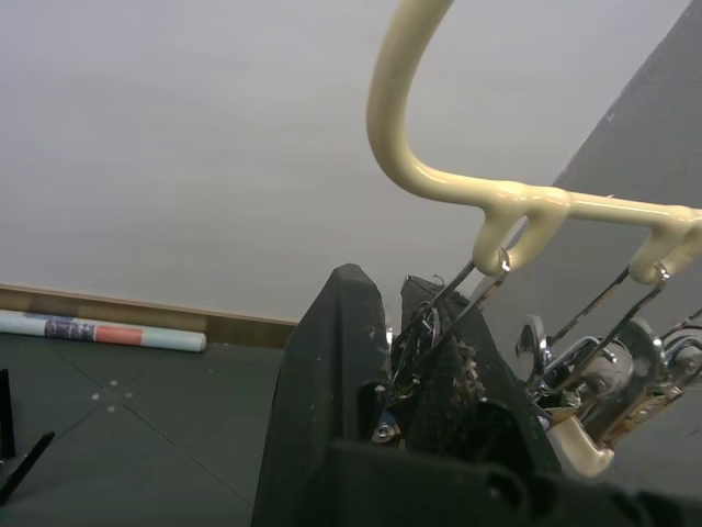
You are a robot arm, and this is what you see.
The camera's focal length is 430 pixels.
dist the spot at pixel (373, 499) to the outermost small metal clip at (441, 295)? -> Roughly 4.5 cm.
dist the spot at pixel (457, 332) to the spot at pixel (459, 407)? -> Roughly 1.4 cm.
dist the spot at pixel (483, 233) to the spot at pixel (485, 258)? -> Roughly 0.6 cm.
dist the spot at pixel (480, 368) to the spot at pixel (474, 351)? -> Roughly 0.3 cm.
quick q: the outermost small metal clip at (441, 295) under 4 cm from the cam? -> No.
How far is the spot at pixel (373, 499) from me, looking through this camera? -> Roughly 5.0 cm.
